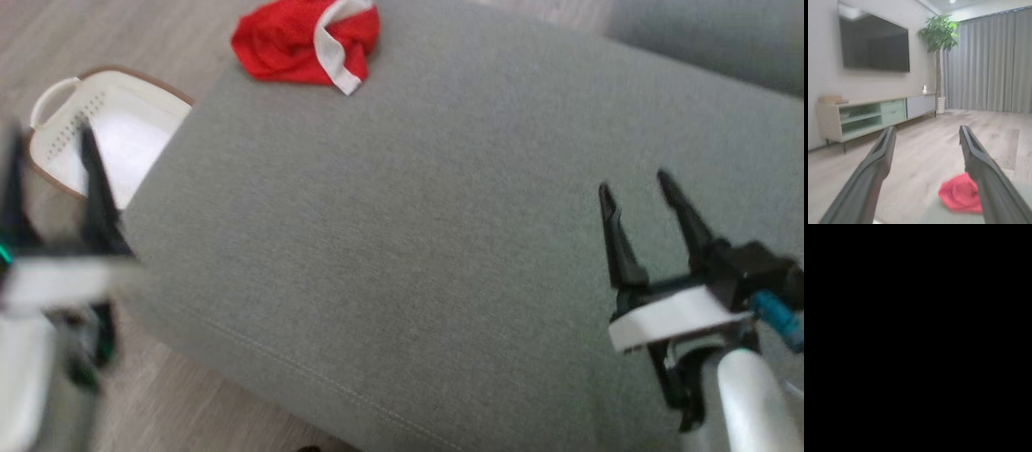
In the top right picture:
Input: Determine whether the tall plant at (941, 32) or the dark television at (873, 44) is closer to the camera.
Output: The dark television.
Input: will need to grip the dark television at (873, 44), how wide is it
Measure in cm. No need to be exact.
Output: Approximately 70 cm.
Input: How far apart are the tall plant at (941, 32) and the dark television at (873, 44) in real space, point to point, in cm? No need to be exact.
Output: Approximately 145 cm.
